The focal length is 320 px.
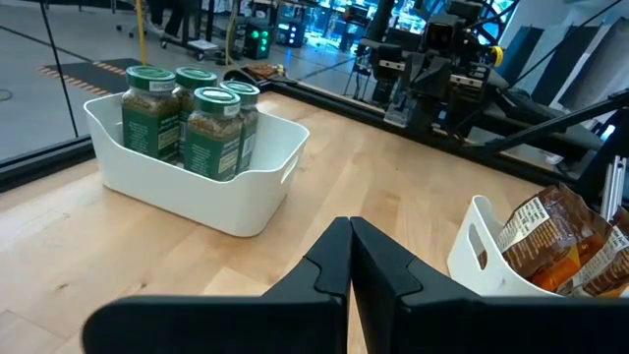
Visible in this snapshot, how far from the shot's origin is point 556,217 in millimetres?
254

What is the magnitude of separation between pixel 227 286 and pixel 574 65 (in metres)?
5.218

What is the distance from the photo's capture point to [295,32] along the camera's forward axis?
4889 millimetres

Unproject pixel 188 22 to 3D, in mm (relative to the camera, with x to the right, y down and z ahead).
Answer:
(-1751, -2145, 4288)

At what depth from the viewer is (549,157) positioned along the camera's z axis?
0.853m

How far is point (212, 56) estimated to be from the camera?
166.28 inches

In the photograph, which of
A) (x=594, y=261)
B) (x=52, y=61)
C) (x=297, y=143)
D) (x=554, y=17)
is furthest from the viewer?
(x=554, y=17)

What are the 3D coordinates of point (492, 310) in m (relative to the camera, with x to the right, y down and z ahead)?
(0.019, 0.014, 0.034)

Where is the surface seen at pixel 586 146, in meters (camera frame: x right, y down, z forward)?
(0.731, -0.093, 0.855)

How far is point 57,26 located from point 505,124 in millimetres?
4985

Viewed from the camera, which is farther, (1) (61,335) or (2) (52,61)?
(2) (52,61)

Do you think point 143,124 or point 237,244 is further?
point 143,124

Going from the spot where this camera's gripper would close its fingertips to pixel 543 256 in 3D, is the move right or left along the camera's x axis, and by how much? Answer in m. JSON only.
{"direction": "right", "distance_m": 0.167}

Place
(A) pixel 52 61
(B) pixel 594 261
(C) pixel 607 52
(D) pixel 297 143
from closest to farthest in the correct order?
(B) pixel 594 261, (D) pixel 297 143, (A) pixel 52 61, (C) pixel 607 52

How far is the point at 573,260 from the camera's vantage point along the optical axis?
249 millimetres

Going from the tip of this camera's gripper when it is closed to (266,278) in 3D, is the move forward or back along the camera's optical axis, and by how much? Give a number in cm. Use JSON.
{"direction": "forward", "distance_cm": 16.2}

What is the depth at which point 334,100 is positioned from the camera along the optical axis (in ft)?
2.529

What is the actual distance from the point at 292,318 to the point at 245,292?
23.8 centimetres

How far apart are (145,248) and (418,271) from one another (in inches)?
10.33

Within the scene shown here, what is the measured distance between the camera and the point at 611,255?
0.243 metres

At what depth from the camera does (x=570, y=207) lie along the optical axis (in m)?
0.253

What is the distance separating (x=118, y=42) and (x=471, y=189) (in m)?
4.567

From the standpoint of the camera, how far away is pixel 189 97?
0.341 meters

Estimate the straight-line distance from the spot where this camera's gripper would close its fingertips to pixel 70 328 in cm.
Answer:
20.0

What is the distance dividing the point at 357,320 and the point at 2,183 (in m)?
0.333

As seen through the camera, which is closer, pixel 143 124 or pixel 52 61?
pixel 143 124

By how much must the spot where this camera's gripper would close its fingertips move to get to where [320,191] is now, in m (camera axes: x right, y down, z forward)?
(-0.005, -0.005, 0.313)
